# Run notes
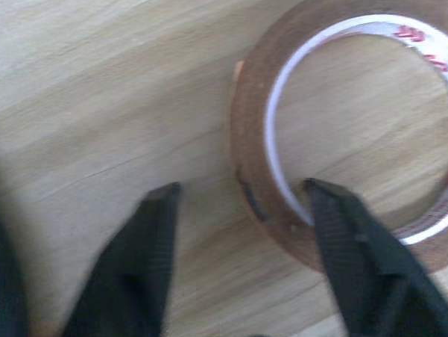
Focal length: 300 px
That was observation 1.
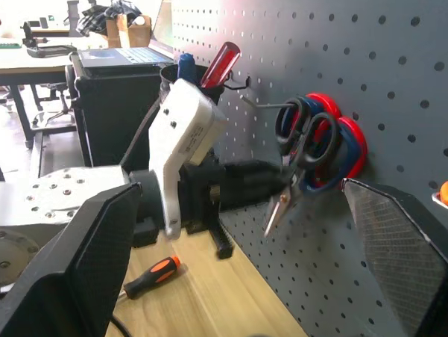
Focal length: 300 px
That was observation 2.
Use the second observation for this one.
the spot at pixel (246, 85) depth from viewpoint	0.374 metres.
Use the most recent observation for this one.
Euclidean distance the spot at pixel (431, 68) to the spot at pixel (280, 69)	0.149 metres.
